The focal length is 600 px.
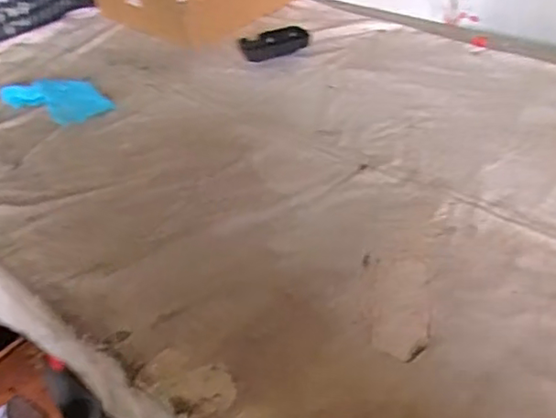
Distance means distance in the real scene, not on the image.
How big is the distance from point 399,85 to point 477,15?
275 millimetres

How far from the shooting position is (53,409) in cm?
134.3

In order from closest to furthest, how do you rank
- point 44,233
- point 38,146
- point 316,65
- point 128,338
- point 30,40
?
point 128,338 → point 44,233 → point 38,146 → point 316,65 → point 30,40

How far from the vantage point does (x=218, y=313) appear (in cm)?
53.1

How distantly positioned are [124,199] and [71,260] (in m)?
0.109

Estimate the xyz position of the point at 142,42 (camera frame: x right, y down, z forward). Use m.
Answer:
(-0.236, -0.290, 1.057)

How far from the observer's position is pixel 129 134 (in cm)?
80.4

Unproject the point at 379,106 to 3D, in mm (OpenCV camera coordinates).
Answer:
(138, -139, 821)

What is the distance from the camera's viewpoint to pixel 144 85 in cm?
92.9

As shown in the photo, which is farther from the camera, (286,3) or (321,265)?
(286,3)

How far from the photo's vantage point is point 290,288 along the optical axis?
1.804 feet

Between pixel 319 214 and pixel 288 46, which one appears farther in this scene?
pixel 288 46

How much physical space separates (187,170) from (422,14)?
560 millimetres

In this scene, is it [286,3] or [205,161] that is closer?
[205,161]

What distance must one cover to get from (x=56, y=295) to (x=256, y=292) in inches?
7.26

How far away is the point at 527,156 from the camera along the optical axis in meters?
0.697

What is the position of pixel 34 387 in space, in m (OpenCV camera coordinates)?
(-0.519, 0.380, 1.290)

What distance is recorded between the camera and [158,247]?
0.612 meters

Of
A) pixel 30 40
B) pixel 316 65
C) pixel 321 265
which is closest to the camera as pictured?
pixel 321 265

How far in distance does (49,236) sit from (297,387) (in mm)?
319

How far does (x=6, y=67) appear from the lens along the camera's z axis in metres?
1.011

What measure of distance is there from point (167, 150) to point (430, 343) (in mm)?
431

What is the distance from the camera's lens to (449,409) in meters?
0.437
